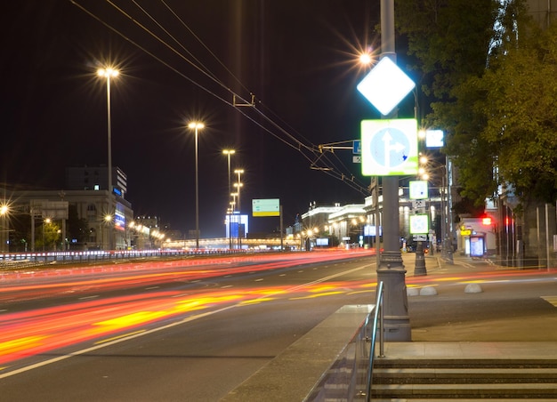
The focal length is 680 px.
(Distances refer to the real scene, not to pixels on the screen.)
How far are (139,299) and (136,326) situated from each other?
7.97 metres

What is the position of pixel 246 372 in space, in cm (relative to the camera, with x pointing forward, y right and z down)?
(983, -47, 247)

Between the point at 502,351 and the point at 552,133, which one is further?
the point at 552,133

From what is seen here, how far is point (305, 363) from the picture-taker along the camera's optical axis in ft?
20.6

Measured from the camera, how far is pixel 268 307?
20156 mm

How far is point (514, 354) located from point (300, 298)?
45.5ft

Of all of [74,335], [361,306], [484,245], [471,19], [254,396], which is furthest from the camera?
[484,245]

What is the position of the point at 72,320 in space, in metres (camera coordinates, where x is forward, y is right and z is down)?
(16.89, -5.11, 2.97)

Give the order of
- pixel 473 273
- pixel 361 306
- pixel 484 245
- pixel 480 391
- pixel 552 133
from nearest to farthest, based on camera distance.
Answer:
pixel 480 391 < pixel 361 306 < pixel 552 133 < pixel 473 273 < pixel 484 245

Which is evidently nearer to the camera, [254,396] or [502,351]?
[254,396]

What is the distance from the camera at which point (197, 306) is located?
20.8 metres

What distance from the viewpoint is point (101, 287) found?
31.0 meters

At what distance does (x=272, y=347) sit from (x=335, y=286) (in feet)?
54.7

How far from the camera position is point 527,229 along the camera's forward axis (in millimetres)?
39688

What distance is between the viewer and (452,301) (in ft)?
63.3

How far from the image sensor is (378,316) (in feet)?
30.3

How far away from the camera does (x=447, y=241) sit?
5438 centimetres

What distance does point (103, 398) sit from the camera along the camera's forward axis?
8.34m

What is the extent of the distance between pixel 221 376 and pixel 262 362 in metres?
1.16

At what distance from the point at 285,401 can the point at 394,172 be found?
21.5 ft

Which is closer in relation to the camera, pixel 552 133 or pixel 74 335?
pixel 74 335

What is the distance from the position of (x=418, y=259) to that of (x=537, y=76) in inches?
650

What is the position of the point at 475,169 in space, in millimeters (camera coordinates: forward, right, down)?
(25703, 7446, -1193)
